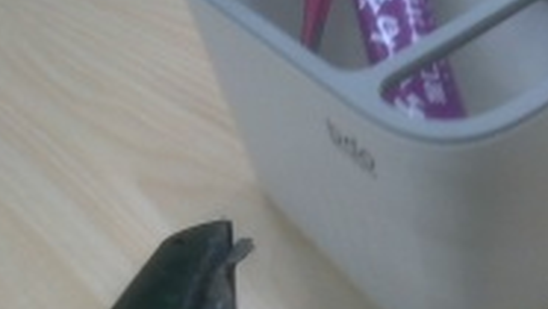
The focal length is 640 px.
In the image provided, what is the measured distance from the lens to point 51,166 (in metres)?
0.353

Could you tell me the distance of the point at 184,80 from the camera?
1.256 ft

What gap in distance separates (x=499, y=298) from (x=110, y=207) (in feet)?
0.649

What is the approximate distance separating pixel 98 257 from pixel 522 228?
0.643 ft

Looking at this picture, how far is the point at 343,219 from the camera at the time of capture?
0.708 feet

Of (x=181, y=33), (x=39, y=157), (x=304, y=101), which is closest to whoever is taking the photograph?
(x=304, y=101)

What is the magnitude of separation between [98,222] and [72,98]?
10.7cm

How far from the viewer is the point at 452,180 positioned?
0.154 m

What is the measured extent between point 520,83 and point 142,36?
0.287 meters

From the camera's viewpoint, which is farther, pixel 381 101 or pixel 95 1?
pixel 95 1

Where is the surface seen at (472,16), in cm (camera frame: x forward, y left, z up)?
(17.3, -5.4, 3.7)

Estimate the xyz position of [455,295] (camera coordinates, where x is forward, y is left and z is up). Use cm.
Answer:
(19.1, -5.6, -4.4)

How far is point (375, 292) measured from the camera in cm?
23.3

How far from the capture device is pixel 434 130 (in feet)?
0.476

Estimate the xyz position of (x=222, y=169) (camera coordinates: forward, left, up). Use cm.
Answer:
(32.3, 2.5, -0.8)

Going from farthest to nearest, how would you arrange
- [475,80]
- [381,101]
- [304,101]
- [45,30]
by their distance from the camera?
1. [45,30]
2. [475,80]
3. [304,101]
4. [381,101]

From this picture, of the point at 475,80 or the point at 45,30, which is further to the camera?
the point at 45,30

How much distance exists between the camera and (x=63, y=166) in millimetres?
351

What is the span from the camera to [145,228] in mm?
305

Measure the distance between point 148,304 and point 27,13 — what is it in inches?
17.68

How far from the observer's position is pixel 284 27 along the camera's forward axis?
226 mm

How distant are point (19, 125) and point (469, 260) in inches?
11.53
